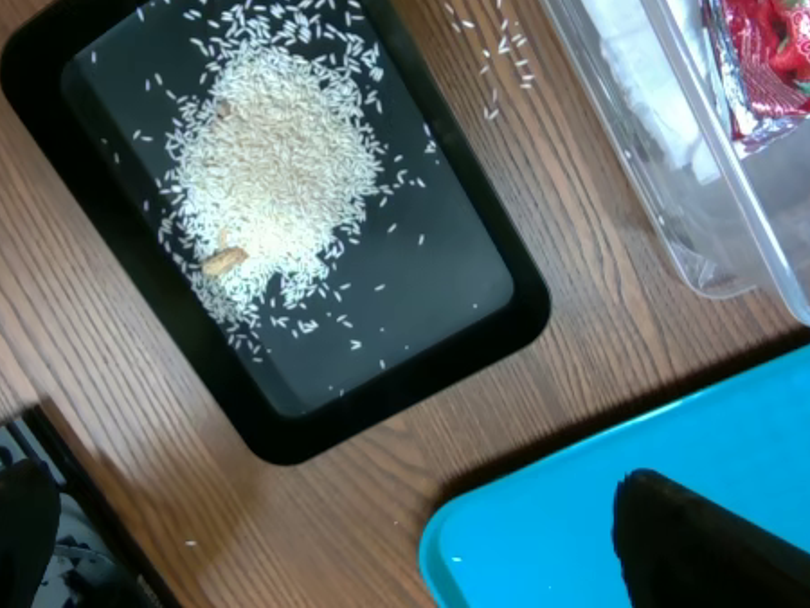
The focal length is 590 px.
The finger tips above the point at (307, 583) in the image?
Yes.
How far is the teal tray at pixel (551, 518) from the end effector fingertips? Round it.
That's about 33 cm.
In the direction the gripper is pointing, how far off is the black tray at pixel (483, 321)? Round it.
About 23 cm along the axis.
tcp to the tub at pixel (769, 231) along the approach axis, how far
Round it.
I'd say 15 cm.
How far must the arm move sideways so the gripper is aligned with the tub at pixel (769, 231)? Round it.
17 cm right.
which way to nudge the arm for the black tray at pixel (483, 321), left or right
Hmm, right.
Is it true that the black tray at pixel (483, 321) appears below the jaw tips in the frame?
No.
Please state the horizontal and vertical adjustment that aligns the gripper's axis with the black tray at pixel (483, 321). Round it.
Move the gripper 9 cm right and 10 cm down.
